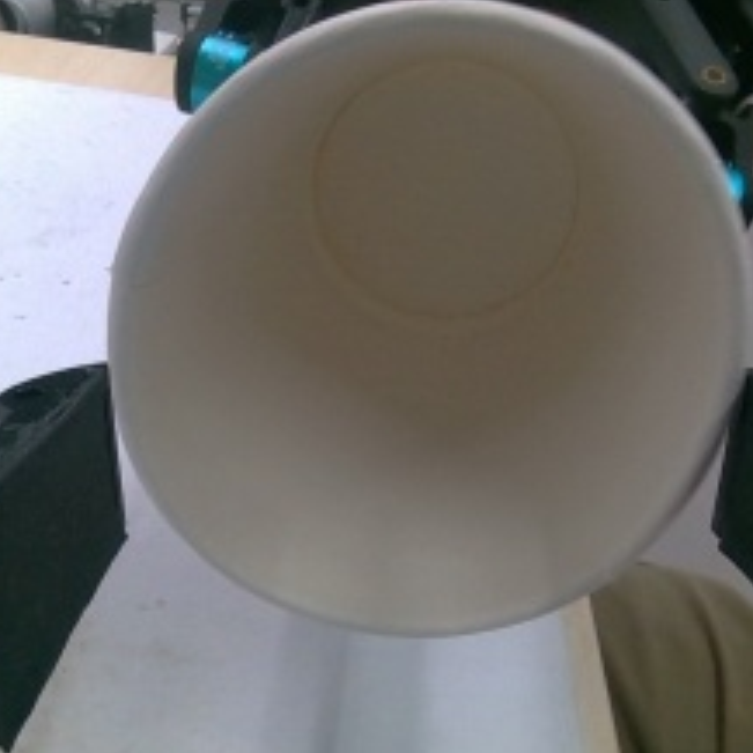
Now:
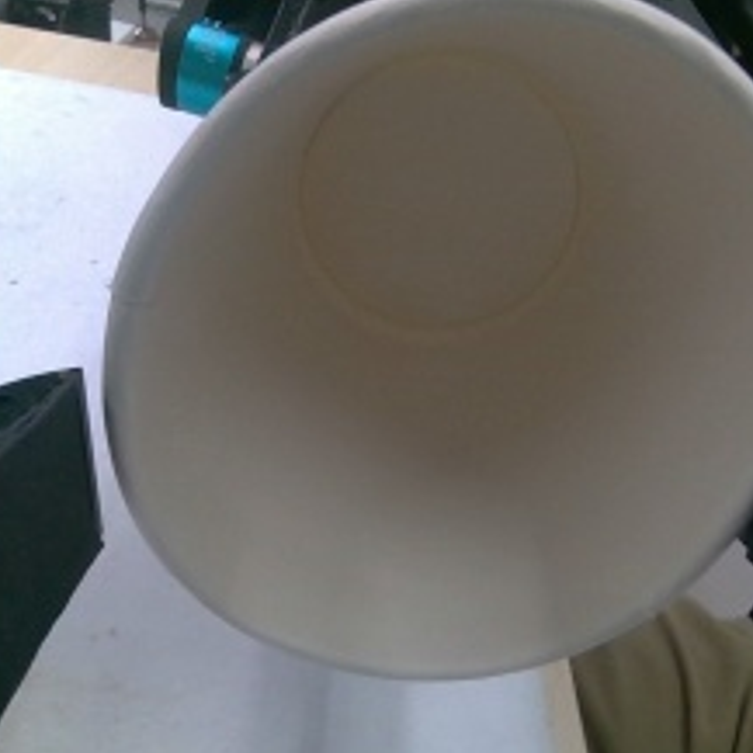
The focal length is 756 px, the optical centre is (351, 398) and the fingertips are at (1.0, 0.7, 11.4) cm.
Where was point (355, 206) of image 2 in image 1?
[376, 200]
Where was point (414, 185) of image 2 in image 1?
[430, 179]
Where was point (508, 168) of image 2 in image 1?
[516, 161]
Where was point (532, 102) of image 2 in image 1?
[537, 99]
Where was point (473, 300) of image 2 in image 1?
[488, 285]
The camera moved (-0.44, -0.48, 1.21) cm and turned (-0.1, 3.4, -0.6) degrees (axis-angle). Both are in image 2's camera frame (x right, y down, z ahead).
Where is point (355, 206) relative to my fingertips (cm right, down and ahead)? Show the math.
Match in image 1: (376, 200)
Lens distortion: small
Corrected for the turn = (376, 200) rotated by (0.1, -3.4, 0.6) degrees = (333, 199)
Parallax in x = 333 - 355 = -22 px
Pixels from centre = 333 - 351 = -18 px
Depth = (focal length · move right - pixels from centre · move ahead) / parallax = (756 · (-0.44) - (-18) · 1.21) / (-22) = (-332.64 - (-21.78)) / (-22) = -310.86 / (-22) = 14.1 cm
Right of the camera = (x - centre x) · depth / focal length = (355 - 351) · 14.1 / 756 = 0.1 cm
Down from the camera = (y - centre y) · depth / focal length = (206 - 398) · 14.1 / 756 = -3.6 cm
Offset = (right, down, depth) - fingertips = (0.1, -3.6, 14.1) - (1.0, 0.7, 11.4) = (-0.9, -4.3, 2.7) cm
Between the fingers? no
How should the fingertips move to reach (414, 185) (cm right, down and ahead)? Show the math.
Match in image 1: (430, 179)
Lens distortion: small
Corrected for the turn = (430, 179) rotated by (0.1, -3.4, 0.6) degrees = (387, 179)
Parallax in x = 387 - 414 = -27 px
Pixels from centre = 387 - 351 = 36 px
Depth = (focal length · move right - pixels from centre · move ahead) / parallax = (756 · (-0.44) - 36 · 1.21) / (-27) = (-332.64 - 43.56) / (-27) = -376.2 / (-27) = 13.9 cm
Right of the camera = (x - centre x) · depth / focal length = (414 - 351) · 13.9 / 756 = 1.2 cm
Down from the camera = (y - centre y) · depth / focal length = (185 - 398) · 13.9 / 756 = -3.9 cm
Offset = (right, down, depth) - fingertips = (1.2, -3.9, 13.9) - (1.0, 0.7, 11.4) = (0.2, -4.6, 2.5) cm
Between the fingers? no
